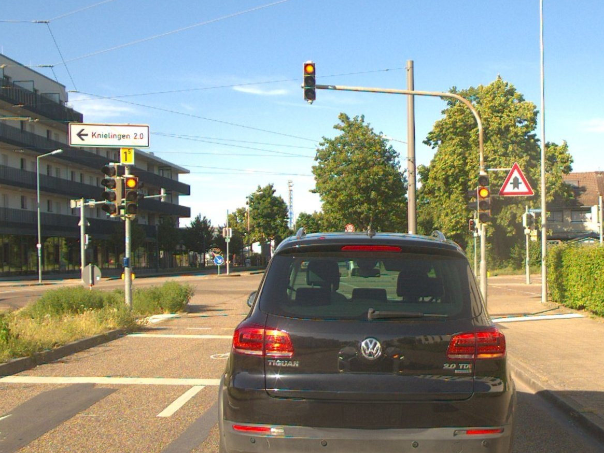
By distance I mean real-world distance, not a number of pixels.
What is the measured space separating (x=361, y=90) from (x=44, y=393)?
39.2ft

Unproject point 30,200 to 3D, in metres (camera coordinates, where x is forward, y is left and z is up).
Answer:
(70.79, 22.01, 1.99)

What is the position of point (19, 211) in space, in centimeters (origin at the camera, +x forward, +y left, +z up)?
(6888, 2220, 110)

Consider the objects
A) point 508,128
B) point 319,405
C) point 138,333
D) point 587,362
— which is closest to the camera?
point 319,405

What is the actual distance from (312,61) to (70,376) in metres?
10.9

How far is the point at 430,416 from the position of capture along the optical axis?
185 inches

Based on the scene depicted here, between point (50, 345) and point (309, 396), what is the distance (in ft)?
27.5

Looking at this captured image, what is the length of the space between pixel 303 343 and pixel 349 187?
62.7 meters

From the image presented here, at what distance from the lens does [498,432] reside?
466 cm

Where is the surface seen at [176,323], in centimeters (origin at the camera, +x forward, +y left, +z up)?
(1904, 279, -206)

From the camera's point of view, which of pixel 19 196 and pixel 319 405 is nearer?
pixel 319 405

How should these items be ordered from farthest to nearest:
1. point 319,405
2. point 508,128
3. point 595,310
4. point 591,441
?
point 508,128 > point 595,310 > point 591,441 > point 319,405

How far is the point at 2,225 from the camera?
62.5 m

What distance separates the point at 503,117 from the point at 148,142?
1305 inches

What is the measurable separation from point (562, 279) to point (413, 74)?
32156 millimetres

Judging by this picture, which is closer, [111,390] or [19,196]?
[111,390]

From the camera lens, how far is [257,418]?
471 centimetres

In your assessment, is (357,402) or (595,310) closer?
(357,402)

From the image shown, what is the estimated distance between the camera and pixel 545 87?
23.2 m

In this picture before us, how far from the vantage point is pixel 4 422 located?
777 centimetres

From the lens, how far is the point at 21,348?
11734mm

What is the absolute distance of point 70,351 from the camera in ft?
43.1

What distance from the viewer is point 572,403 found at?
320 inches
